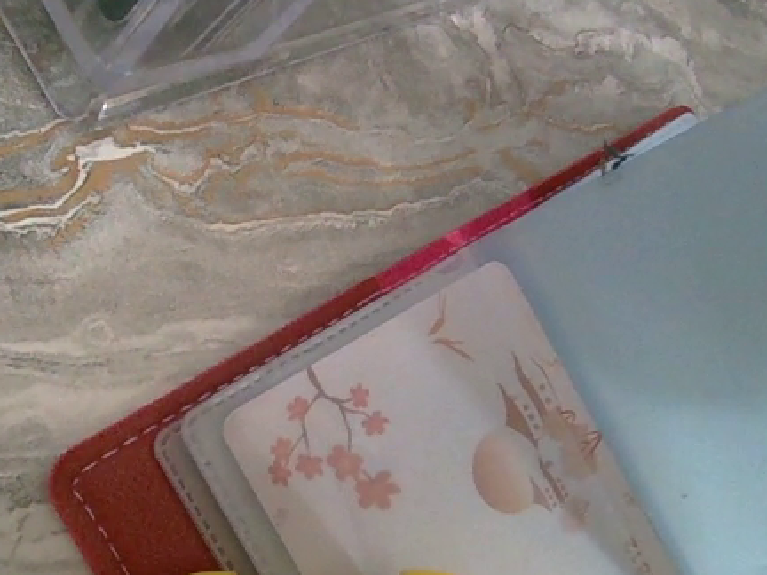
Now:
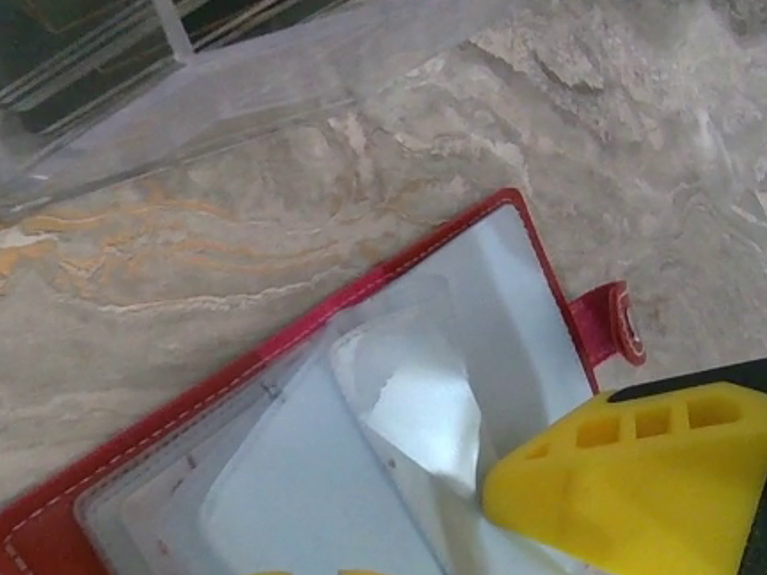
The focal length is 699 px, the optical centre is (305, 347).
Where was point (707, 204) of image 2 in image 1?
out of view
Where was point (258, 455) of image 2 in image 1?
[406, 386]
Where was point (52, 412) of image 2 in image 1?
[161, 343]
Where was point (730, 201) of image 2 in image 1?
out of view
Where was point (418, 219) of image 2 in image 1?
[568, 124]
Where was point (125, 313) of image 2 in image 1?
[237, 231]
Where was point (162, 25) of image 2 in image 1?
out of view
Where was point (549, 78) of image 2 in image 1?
out of view
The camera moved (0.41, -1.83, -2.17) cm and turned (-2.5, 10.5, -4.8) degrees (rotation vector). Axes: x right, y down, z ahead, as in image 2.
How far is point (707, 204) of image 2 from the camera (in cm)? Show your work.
Same point in image 1: out of view, so can't triangulate
Estimated depth ≈ 27.8 cm
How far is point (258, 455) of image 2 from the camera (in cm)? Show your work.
Same point in image 1: (406, 386)
Lens distortion: small
With the camera's turn undone = (406, 386) rotated by (2.5, -10.5, 4.8) degrees = (275, 358)
Disparity in y = 358 - 455 = -97 px
Pixels from centre = 358 - 347 = 11 px
Depth = (focal length × move down - pixels from centre × move ahead) / disparity = (699 × (-1.83) - 11 × (-2.17)) / (-97) = (-1279.17 - (-23.87)) / (-97) = -1255.3 / (-97) = 12.9 cm
